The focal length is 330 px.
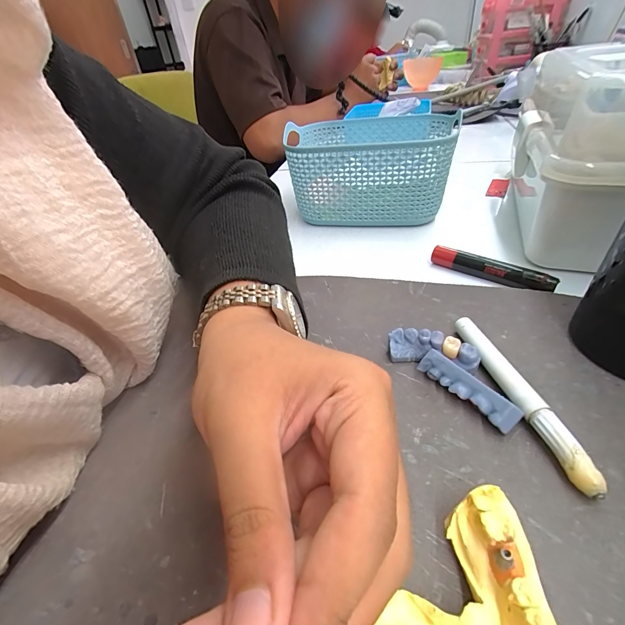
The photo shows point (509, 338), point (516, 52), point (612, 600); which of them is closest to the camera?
point (612, 600)

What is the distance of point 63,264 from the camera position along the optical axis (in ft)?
0.433

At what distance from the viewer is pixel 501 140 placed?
2.133ft

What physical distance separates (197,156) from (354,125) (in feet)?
0.723

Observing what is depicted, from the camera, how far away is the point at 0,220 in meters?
0.114

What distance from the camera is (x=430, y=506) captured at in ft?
0.455

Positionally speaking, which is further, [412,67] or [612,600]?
[412,67]

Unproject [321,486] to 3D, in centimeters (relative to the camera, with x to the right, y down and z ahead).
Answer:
(0.3, 5.8, 11.0)

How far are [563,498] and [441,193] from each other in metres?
0.267

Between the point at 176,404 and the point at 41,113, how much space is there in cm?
15.2

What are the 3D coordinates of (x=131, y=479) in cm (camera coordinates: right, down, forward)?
(-8.9, 8.2, 16.1)

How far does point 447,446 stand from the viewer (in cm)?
15.8

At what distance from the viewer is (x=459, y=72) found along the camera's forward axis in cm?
118.1

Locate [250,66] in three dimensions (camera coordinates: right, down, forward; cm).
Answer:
(-11.1, -44.1, 58.7)

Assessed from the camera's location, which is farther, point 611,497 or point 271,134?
point 271,134

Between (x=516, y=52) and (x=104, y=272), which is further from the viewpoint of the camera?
(x=516, y=52)

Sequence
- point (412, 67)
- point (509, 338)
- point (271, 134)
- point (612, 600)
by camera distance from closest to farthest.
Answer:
point (612, 600), point (509, 338), point (271, 134), point (412, 67)

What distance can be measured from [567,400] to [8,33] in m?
0.282

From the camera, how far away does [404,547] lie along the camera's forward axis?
8.4 cm

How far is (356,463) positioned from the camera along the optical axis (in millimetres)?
85

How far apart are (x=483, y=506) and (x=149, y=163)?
0.857 ft

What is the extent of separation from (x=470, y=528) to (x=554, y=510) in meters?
0.041

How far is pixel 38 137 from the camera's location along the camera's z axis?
13.5cm
